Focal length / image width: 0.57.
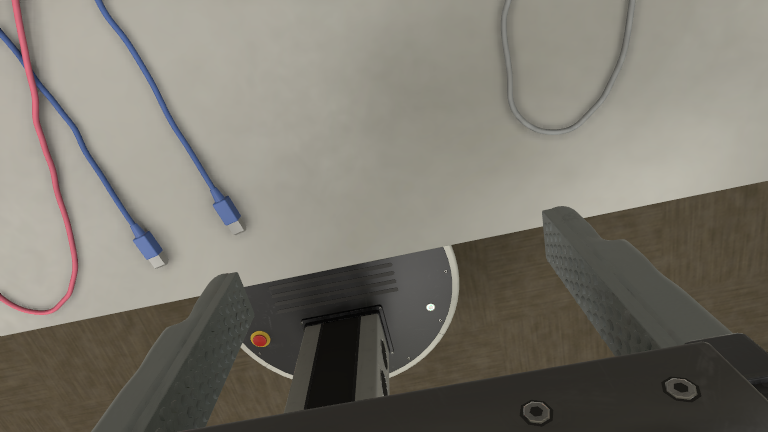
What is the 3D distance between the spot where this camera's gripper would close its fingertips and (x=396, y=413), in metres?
0.093

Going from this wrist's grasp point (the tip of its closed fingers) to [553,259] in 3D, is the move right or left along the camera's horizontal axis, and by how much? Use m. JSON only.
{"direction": "right", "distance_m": 0.055}

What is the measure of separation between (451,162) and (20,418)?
74.54 inches

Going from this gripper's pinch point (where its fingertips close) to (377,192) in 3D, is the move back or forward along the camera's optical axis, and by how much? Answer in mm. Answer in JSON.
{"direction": "forward", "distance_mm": 257}

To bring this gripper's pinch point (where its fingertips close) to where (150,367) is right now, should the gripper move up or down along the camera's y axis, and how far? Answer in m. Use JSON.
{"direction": "down", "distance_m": 0.023}

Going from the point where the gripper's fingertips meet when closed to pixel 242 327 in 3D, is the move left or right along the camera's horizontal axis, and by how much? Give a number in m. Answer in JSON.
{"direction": "left", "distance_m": 0.052}

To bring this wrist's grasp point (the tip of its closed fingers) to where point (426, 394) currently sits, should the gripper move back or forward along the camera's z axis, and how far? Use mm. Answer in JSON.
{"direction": "back", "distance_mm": 90}

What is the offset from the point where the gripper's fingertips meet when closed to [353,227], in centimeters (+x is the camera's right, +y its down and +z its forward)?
(-3.2, -0.7, 27.1)

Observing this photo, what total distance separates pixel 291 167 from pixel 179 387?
0.311 metres

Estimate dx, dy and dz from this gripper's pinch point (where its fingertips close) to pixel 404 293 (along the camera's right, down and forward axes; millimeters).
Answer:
(45, 161, 866)

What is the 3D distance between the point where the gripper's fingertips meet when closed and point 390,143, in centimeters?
25.3

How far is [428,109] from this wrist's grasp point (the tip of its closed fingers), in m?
0.255

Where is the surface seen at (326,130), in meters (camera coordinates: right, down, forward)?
(-0.051, -0.076, 0.398)

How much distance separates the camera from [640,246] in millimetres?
1287

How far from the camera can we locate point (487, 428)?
6.5 cm

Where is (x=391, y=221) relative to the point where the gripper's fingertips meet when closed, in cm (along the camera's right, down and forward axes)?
(0.5, -1.3, 26.9)

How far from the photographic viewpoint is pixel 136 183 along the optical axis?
41.7 cm

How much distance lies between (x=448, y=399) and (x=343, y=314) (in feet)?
3.272

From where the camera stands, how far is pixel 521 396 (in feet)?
0.227

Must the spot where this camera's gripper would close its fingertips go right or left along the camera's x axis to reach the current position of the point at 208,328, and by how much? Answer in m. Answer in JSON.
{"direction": "left", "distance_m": 0.056}
